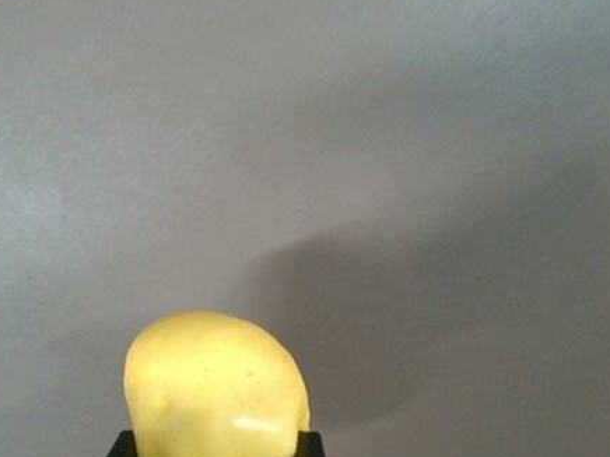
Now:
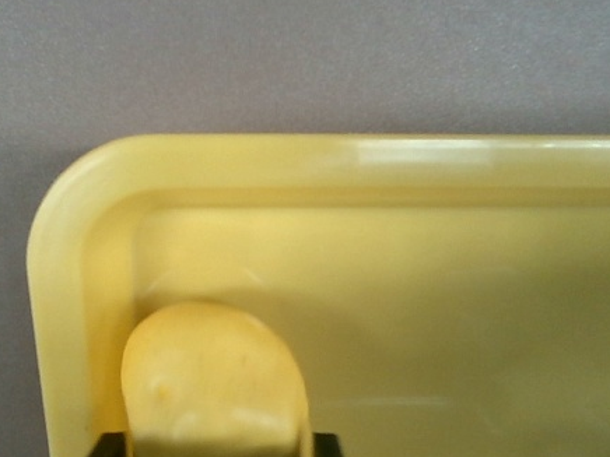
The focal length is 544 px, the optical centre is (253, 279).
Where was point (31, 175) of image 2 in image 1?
out of view
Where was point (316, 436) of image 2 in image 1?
on the gripper
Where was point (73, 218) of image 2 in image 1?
out of view
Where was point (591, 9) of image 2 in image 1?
out of view
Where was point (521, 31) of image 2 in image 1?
out of view
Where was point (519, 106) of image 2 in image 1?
out of view
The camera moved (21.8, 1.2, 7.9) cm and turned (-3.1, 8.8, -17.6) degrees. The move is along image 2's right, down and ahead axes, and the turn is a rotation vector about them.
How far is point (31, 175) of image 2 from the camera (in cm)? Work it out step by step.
Same point in image 1: out of view, so can't triangulate
Depth: about 17.5 cm
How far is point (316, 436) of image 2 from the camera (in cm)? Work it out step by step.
Same point in image 1: it moves with the camera, so can't triangulate
Depth: about 15.5 cm
